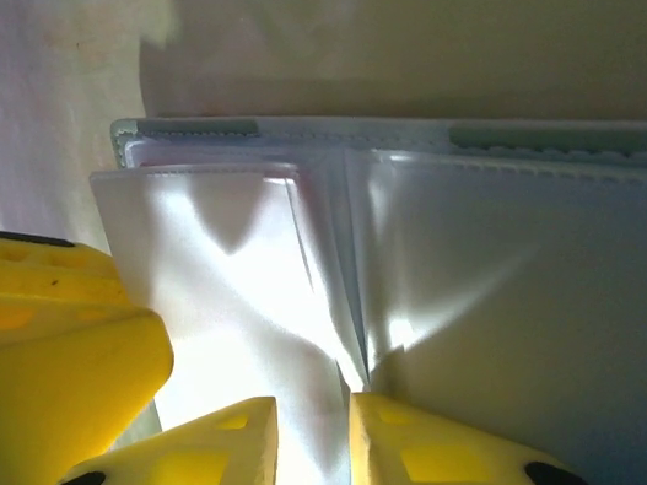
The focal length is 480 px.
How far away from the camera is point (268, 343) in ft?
0.31

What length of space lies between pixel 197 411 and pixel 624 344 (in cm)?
9.5

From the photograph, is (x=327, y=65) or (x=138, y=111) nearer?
(x=327, y=65)

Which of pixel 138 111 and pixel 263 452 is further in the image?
pixel 138 111

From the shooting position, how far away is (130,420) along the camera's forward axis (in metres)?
0.09

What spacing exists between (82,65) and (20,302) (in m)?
0.09

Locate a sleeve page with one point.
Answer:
(227, 291)

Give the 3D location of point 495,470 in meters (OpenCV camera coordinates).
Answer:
(0.023, 0.030, 0.064)

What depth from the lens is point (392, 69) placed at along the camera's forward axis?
7.2 centimetres

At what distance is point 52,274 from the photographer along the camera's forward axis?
0.11 meters

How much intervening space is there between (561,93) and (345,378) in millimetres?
59

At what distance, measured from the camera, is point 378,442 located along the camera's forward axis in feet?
0.23

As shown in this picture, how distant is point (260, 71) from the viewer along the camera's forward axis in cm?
9.2

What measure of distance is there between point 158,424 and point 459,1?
0.20m

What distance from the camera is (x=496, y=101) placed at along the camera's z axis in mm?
62

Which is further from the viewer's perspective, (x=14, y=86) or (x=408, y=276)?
(x=14, y=86)

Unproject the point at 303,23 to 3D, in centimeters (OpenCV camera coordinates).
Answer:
(-0.3, -3.7, 8.0)

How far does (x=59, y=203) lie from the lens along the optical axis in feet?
0.68
